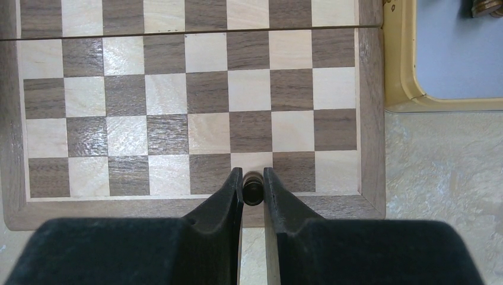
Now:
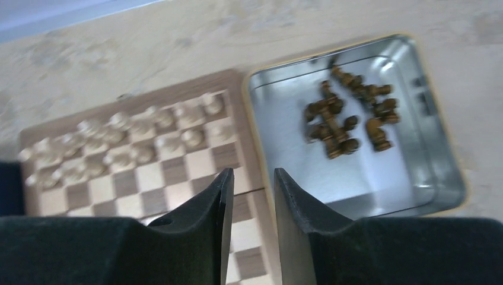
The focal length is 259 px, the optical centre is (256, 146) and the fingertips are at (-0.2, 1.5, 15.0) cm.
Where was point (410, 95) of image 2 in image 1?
out of view
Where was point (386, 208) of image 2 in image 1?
out of view
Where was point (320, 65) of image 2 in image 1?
out of view
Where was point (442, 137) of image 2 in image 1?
out of view
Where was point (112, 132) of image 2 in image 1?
out of view
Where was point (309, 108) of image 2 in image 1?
out of view
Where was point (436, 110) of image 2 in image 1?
out of view
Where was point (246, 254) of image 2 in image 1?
[332, 115]
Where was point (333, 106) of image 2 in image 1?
out of view
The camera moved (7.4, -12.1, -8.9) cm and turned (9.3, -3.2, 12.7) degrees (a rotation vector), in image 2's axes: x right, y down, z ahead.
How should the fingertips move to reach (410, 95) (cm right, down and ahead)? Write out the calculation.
Match in image 1: out of view, so can't triangulate
Estimated depth ≈ 29.3 cm
Right of the camera ≈ 17.7 cm
Down from the camera ≈ -5.9 cm
From the fingertips = (right, down, depth) - fingertips = (17.7, -5.9, 29.3) - (-0.2, 1.5, 15.0) = (17.9, -7.4, 14.3) cm
Between the fingers? no
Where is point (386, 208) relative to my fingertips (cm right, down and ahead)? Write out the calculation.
Match in image 1: out of view, so can't triangulate
Estimated depth ≈ 28.9 cm
Right of the camera ≈ 14.7 cm
Down from the camera ≈ 6.9 cm
From the fingertips = (right, down, depth) - fingertips = (14.7, 6.9, 28.9) - (-0.2, 1.5, 15.0) = (14.9, 5.4, 13.9) cm
Between the fingers? no
